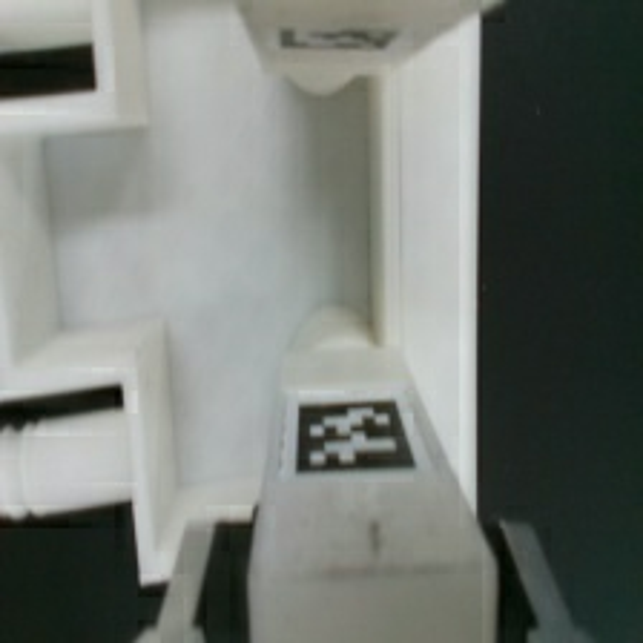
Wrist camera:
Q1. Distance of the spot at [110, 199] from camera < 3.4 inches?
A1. no

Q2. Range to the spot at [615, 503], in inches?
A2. 6.4 inches

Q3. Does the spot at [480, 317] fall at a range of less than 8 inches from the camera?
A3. yes

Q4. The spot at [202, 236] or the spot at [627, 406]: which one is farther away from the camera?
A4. the spot at [627, 406]

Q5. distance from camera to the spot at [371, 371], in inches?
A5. 3.9 inches

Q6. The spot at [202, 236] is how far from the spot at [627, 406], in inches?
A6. 5.8 inches

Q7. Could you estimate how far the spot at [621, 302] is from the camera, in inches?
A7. 6.1 inches

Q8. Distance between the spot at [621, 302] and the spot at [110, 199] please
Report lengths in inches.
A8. 6.5 inches

